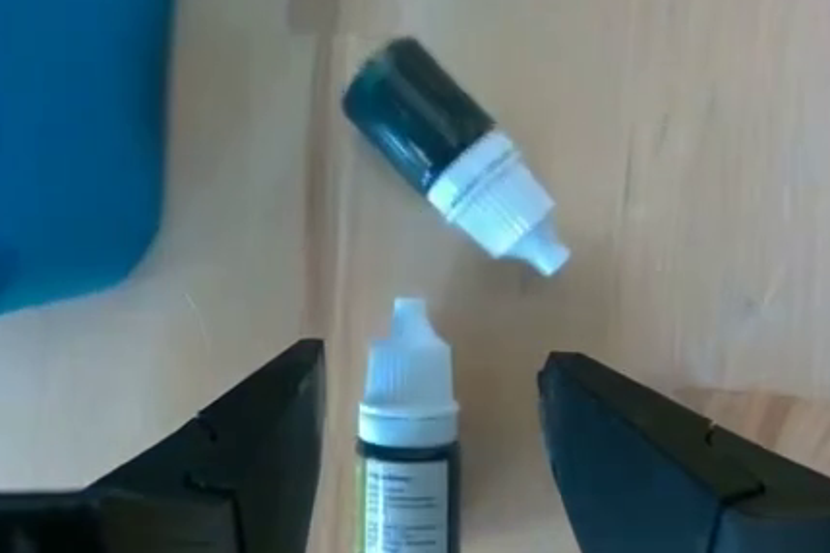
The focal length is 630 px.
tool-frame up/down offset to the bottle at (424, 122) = Up 4.0 cm.
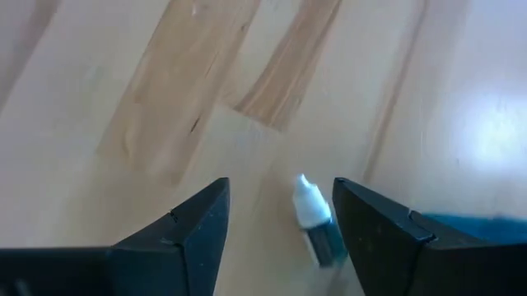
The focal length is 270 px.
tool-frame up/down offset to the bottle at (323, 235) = Down 3.1 cm.
